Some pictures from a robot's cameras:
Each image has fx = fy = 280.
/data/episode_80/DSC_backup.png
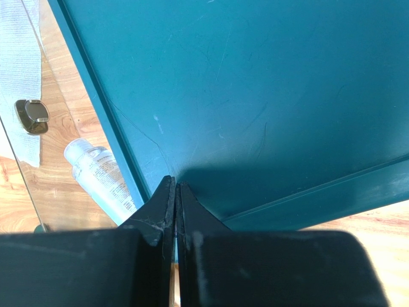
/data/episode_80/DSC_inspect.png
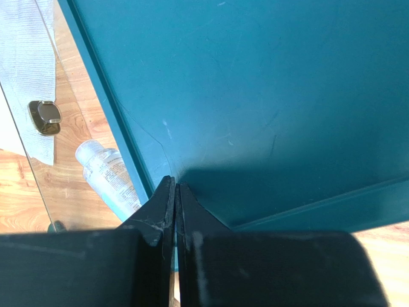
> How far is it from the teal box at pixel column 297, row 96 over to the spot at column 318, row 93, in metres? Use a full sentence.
The real-world distance between the teal box at pixel column 297, row 96 and the spot at column 318, row 93 is approximately 0.008 metres.
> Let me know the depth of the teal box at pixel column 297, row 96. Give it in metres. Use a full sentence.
The teal box at pixel column 297, row 96 appears at a camera distance of 0.115 metres.
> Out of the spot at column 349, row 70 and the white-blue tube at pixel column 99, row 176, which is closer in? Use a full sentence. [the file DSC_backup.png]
Between the white-blue tube at pixel column 99, row 176 and the spot at column 349, row 70, the nearer to the camera turns out to be the spot at column 349, row 70.
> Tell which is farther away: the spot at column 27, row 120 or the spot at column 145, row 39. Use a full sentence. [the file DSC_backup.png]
Of the two, the spot at column 27, row 120 and the spot at column 145, row 39, the farther is the spot at column 27, row 120.
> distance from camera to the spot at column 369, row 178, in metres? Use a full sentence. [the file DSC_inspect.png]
Measured from the camera, the spot at column 369, row 178 is 0.107 metres away.
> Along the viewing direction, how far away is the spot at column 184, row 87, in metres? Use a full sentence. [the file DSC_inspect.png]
The depth at the spot at column 184, row 87 is 0.140 metres.
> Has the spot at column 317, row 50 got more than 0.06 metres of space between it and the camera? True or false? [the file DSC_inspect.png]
True
